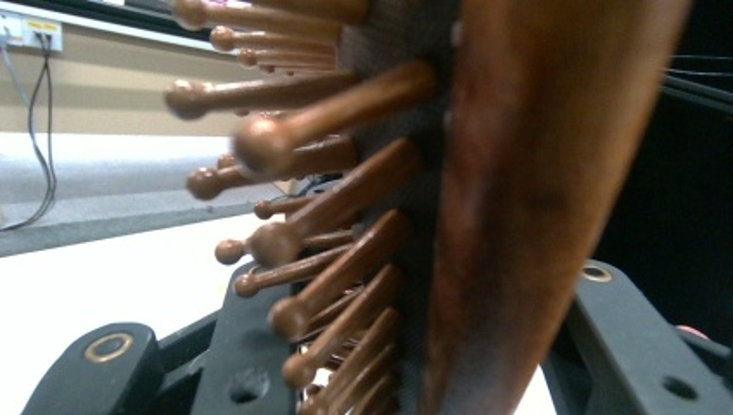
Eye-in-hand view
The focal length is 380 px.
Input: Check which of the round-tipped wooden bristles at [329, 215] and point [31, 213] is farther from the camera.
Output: Point [31, 213]
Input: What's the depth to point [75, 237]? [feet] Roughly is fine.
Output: About 4 ft
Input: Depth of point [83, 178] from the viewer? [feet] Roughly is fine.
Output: About 4 ft
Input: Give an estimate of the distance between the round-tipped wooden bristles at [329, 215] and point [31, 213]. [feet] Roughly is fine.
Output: About 6 ft
